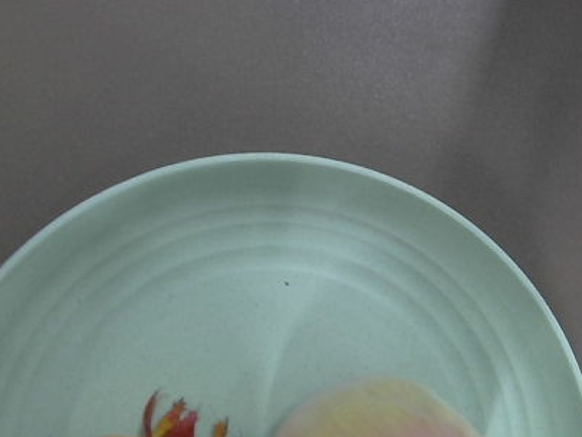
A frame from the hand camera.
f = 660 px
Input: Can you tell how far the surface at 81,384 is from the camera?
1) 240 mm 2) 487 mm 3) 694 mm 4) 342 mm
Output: 1) 240 mm
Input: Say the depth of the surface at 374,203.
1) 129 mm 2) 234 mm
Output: 2) 234 mm
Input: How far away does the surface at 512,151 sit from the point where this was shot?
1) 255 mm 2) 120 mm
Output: 1) 255 mm
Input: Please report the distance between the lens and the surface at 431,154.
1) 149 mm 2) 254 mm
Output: 2) 254 mm
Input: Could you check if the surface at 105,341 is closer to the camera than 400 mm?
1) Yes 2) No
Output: 1) Yes
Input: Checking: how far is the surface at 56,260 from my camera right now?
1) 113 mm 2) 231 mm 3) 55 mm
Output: 2) 231 mm
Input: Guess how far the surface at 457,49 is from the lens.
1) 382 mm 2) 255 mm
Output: 2) 255 mm
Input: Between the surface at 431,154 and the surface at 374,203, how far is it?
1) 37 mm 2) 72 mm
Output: 1) 37 mm
